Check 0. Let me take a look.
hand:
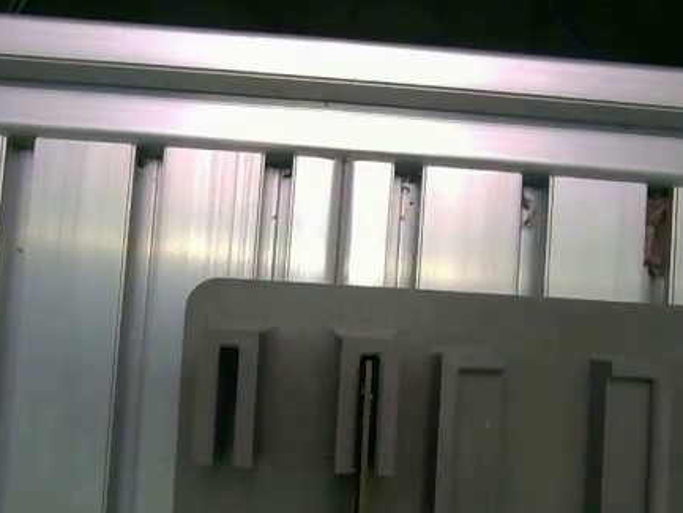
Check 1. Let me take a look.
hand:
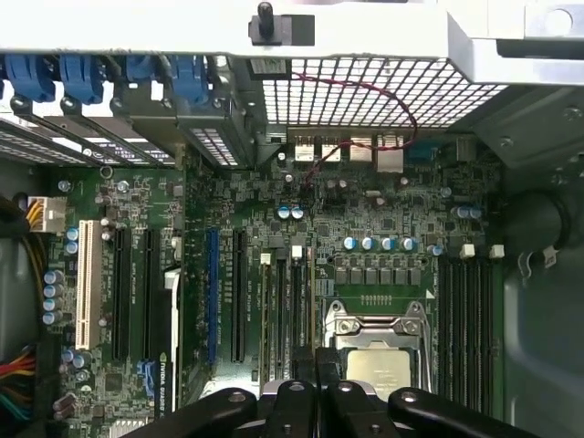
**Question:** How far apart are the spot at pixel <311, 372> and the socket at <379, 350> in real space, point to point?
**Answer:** 0.124 meters.

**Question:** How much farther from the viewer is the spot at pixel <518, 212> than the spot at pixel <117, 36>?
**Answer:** 0.135 meters.

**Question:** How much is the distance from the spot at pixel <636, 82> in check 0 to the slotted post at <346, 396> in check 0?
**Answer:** 0.135 meters.

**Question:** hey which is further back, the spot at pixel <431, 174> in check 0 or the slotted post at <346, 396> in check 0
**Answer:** The spot at pixel <431, 174> in check 0.

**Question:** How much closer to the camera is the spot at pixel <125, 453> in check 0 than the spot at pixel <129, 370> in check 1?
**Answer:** 0.068 meters.

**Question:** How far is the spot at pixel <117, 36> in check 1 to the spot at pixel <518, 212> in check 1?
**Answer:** 0.249 meters.

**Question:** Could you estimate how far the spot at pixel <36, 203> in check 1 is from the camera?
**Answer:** 0.228 meters.

